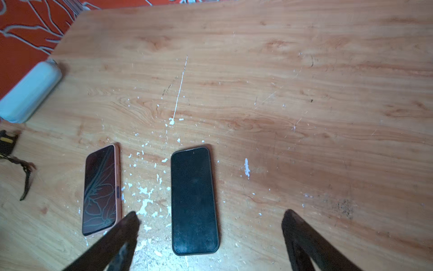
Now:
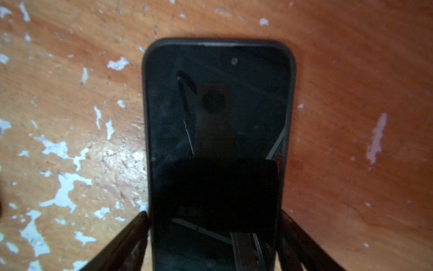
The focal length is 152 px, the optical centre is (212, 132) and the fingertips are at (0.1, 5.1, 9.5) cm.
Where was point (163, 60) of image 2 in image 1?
[176, 156]
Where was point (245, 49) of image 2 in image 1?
[196, 149]
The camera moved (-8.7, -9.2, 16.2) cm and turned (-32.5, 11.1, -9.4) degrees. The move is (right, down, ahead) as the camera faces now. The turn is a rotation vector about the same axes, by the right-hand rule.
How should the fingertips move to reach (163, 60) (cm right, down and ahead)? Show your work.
Match in image 1: (176, 156)
Lens distortion: small
With the camera's turn undone = (176, 156) rotated by (32.5, -11.1, 9.4) degrees = (141, 54)
Shift in x = 141 − 163 = -22 px
Pixels from centre = 141 − 212 = -71 px
Depth = (focal length × move right − pixels from centre × move ahead) ÷ shift = (152 × (-8.7) − (-71) × 16.2) ÷ (-22) = (-1322.4 − (-1150.2)) ÷ (-22) = -172.2 ÷ (-22) = 7.8 cm
Right of the camera ≈ -2.5 cm
Down from the camera ≈ -3.4 cm
Offset = (right, down, depth) − fingertips = (-2.5, -3.4, 7.8) − (0.1, 5.1, 9.5) = (-2.6, -8.5, -1.7) cm
Is that point where the fingertips would close? no
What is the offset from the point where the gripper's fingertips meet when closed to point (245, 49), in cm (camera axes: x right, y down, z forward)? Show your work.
Match in image 1: (196, 149)
Lens distortion: small
With the camera's turn undone = (196, 149) rotated by (32.5, -11.1, 9.4) degrees = (166, 50)
Shift in x = 166 − 245 = -79 px
Pixels from centre = 166 − 212 = -46 px
Depth = (focal length × move right − pixels from centre × move ahead) ÷ shift = (152 × (-8.7) − (-46) × 16.2) ÷ (-79) = (-1322.4 − (-745.2)) ÷ (-79) = -577.2 ÷ (-79) = 7.3 cm
Right of the camera ≈ 1.6 cm
Down from the camera ≈ -3.7 cm
Offset = (right, down, depth) − fingertips = (1.6, -3.7, 7.3) − (0.1, 5.1, 9.5) = (1.5, -8.8, -2.2) cm
Is that point where the fingertips would close? no
